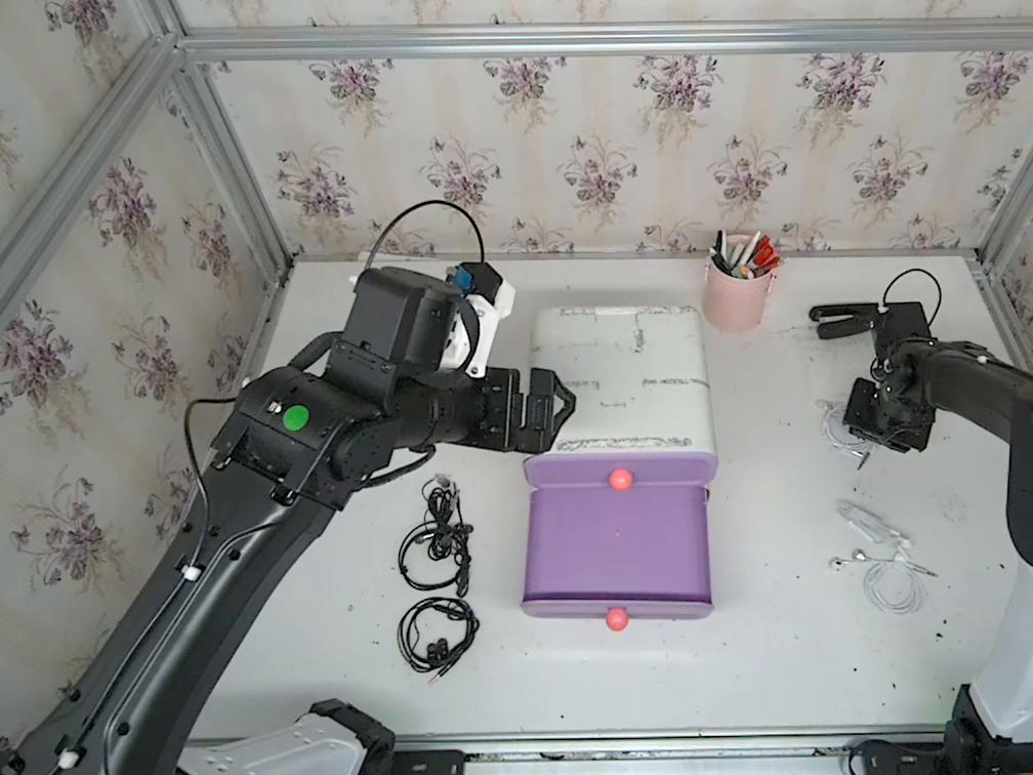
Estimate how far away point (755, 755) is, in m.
0.783
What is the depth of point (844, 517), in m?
0.937
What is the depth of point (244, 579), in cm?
41.1
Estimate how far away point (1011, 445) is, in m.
0.570
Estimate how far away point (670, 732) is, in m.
0.798
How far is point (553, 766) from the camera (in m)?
0.769
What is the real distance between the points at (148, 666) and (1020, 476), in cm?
57.7
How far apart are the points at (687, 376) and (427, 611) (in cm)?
40.8
